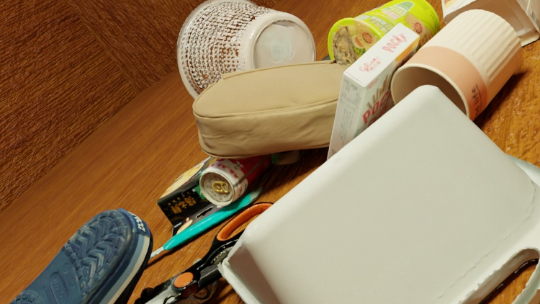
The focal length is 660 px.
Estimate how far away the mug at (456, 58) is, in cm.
63.5
